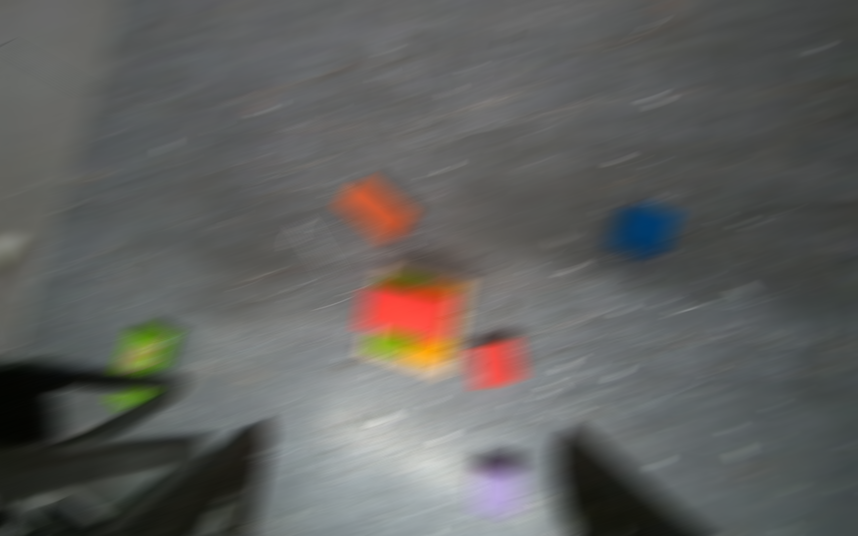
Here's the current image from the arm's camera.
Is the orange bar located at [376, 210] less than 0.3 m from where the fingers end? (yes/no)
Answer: yes
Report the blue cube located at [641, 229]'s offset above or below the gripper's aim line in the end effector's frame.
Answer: 0.013 m up
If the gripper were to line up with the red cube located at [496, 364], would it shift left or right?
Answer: right
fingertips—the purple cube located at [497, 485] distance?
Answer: 0.179 m
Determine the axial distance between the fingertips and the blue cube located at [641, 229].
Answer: 0.146 m
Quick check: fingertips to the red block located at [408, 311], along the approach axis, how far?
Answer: 0.112 m
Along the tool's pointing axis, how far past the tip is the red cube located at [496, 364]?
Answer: 0.115 m
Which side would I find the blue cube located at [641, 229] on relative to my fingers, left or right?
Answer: right
